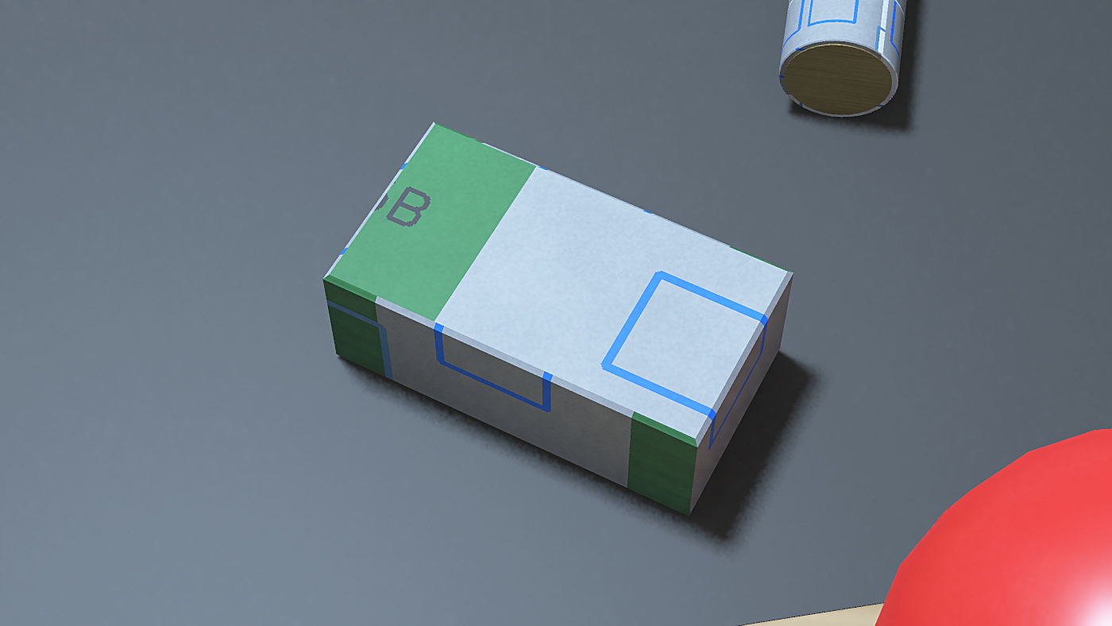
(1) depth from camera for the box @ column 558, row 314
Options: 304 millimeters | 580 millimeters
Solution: 304 millimeters
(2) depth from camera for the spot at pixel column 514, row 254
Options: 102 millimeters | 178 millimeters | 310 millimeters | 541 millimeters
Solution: 310 millimeters
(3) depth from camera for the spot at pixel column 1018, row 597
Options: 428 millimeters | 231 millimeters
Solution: 231 millimeters
